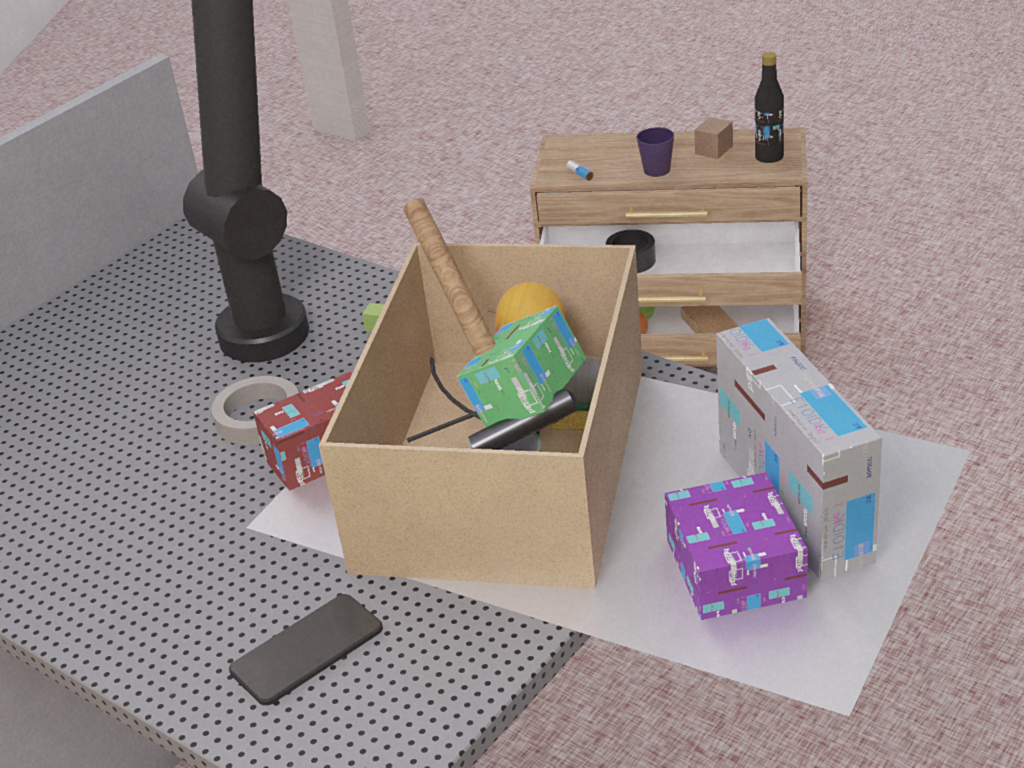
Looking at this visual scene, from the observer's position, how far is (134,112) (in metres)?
2.110

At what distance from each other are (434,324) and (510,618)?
0.460 m

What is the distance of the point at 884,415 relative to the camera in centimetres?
316.7

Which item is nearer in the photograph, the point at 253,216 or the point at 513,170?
the point at 253,216

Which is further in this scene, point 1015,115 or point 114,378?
point 1015,115

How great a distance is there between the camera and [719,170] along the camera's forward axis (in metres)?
3.191

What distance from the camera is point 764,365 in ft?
4.997

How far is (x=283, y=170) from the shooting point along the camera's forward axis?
14.267 ft

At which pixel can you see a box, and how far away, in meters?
(736, 545), 1.453 meters

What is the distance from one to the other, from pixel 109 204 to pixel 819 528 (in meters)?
1.152

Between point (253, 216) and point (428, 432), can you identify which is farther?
point (253, 216)

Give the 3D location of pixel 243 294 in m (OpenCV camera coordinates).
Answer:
(-0.331, -0.110, 1.873)

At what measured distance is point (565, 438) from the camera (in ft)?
5.623

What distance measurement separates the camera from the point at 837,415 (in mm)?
1446

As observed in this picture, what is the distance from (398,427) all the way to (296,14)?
2856mm

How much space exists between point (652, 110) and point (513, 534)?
10.178ft

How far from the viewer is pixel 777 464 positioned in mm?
1516

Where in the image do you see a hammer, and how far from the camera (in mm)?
(476, 331), 1559 mm

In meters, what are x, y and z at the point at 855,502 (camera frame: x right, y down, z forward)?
(0.328, 0.113, 1.449)
